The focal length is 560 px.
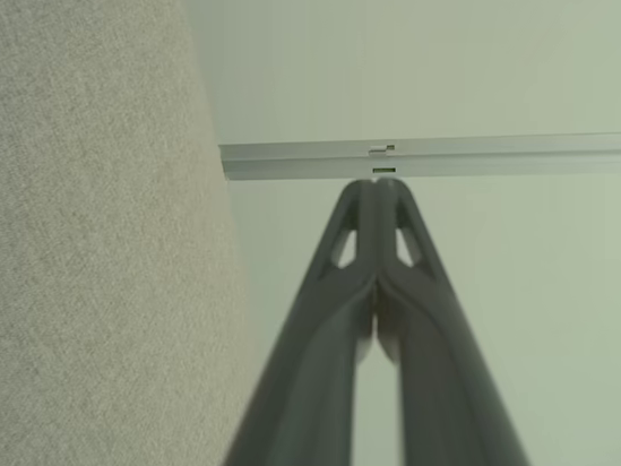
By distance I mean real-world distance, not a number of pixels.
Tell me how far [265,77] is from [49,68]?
0.525 metres

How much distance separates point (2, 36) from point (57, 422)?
0.145 meters

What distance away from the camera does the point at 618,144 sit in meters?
0.718

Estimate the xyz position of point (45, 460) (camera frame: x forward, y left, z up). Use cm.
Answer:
(22.3, 9.8, -8.5)

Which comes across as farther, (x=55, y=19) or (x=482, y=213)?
(x=482, y=213)

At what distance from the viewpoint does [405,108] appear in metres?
0.727

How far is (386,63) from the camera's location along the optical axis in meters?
0.688

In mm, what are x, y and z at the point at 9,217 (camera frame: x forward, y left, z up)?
(198, 103, 6)

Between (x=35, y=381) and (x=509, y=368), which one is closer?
(x=35, y=381)

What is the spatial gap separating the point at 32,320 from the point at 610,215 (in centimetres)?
80.4

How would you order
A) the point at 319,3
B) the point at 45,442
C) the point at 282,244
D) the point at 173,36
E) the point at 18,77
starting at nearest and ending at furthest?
1. the point at 18,77
2. the point at 45,442
3. the point at 173,36
4. the point at 319,3
5. the point at 282,244

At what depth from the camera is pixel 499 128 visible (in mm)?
731

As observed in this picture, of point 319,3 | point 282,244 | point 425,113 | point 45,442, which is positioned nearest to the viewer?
point 45,442

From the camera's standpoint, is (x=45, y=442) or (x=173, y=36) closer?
(x=45, y=442)

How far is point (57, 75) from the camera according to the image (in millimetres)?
221

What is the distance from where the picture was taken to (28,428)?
212mm

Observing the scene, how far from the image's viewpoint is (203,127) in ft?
1.314

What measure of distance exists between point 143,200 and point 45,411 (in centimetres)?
11.0

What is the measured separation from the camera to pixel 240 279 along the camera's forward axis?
491mm

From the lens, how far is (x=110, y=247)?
0.261 metres

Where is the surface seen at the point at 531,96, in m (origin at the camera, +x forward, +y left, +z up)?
(0.693, -0.290, 0.178)

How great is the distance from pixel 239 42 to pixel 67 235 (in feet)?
1.707

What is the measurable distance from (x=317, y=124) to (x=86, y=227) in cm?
54.6
